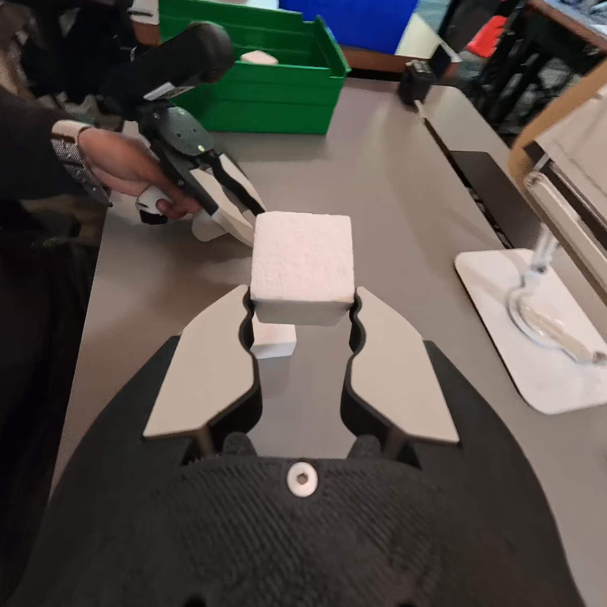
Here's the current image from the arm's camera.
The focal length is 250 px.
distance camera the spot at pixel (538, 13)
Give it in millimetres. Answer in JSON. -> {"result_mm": 1386}
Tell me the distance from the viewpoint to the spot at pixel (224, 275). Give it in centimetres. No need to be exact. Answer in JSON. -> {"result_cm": 31}
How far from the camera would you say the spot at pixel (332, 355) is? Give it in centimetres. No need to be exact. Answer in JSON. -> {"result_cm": 29}
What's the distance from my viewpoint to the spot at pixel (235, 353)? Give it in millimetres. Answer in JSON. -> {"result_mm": 85}
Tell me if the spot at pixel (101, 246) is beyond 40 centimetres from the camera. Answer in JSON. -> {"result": false}
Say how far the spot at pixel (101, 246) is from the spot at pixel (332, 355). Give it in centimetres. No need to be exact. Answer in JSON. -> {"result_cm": 30}
